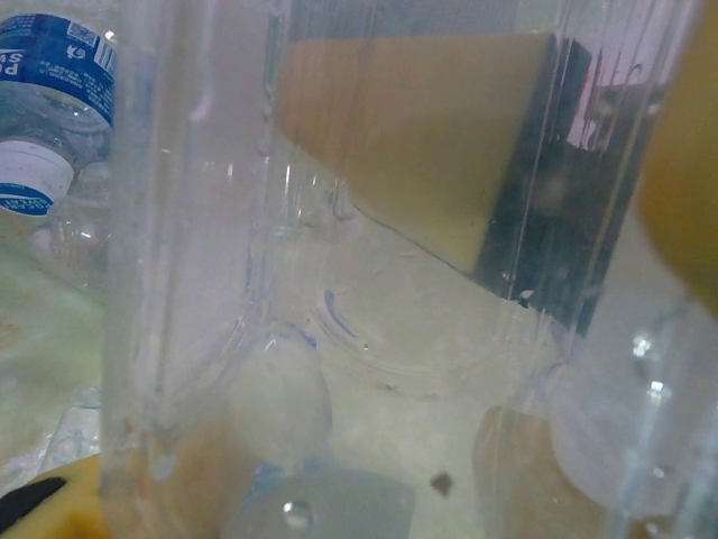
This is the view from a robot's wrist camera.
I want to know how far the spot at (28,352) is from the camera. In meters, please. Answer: 0.204
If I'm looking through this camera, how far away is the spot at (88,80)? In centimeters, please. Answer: 20.8
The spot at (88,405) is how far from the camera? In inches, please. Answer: 8.3
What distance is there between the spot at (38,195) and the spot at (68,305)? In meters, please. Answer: 0.058
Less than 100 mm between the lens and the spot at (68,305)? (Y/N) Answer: N
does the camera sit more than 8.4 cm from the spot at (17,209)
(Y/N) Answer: Y
